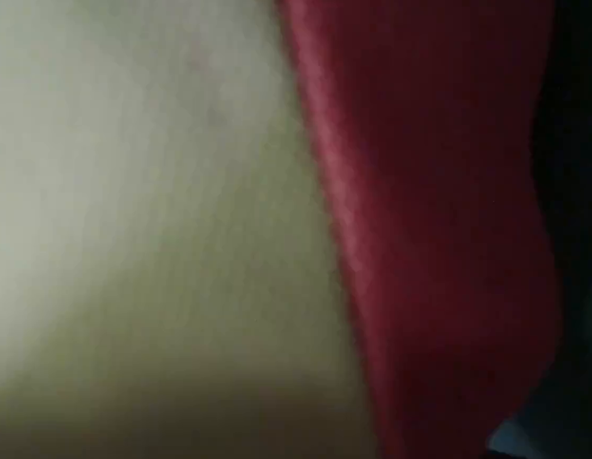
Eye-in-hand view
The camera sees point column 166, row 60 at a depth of 42 millimeters.
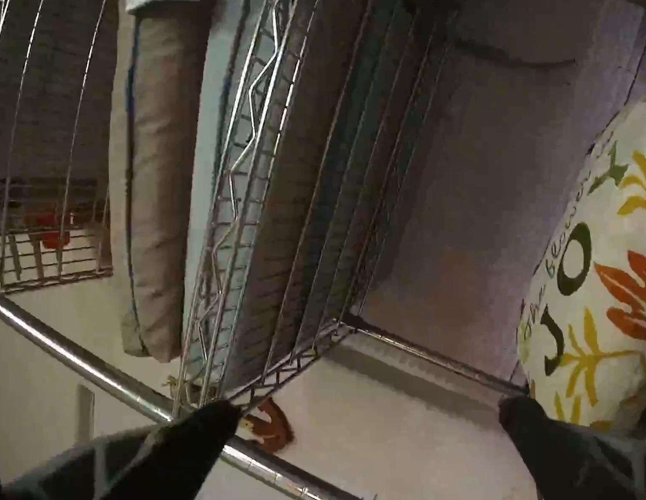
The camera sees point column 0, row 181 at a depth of 732 millimeters.
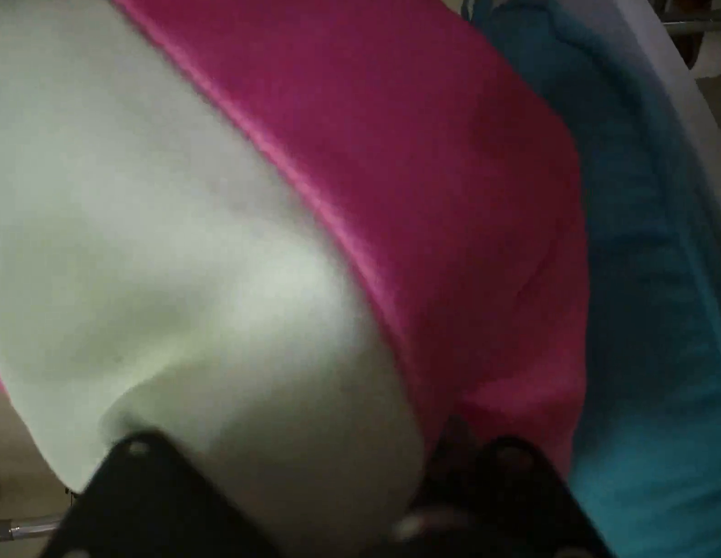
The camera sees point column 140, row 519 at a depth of 62 millimeters.
